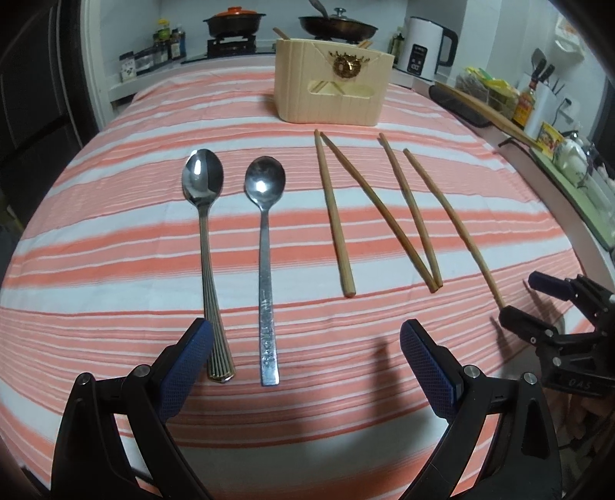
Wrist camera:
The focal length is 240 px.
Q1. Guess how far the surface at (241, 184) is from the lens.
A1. 208 mm

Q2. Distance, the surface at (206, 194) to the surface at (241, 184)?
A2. 35 mm

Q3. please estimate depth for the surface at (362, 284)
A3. 155 mm

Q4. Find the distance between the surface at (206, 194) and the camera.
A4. 187 mm

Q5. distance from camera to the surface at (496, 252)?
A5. 187 mm

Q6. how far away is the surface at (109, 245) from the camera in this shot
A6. 154 mm

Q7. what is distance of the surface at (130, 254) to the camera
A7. 152 mm

